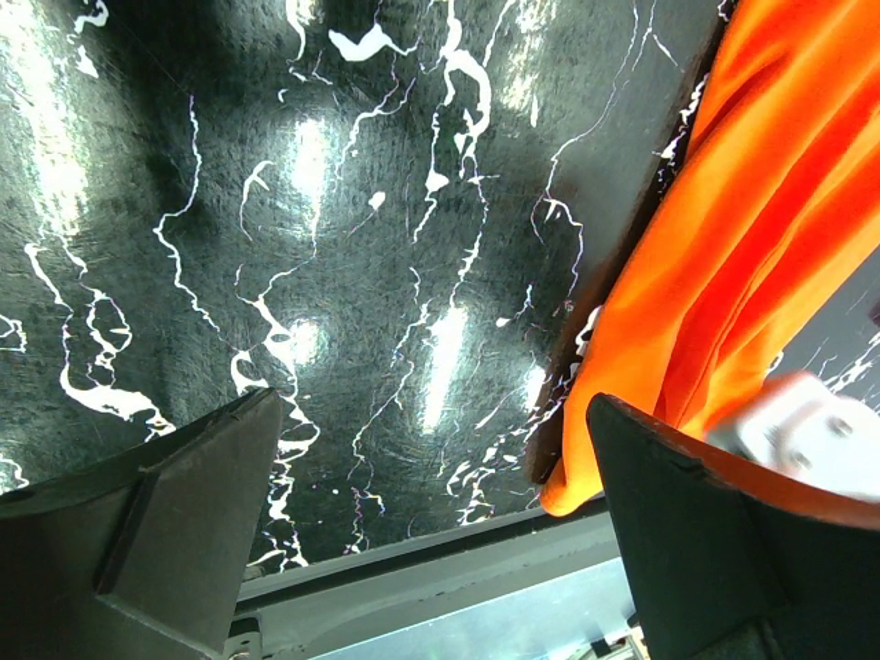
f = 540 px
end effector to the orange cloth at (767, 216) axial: 4.6 inches
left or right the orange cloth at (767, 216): Right
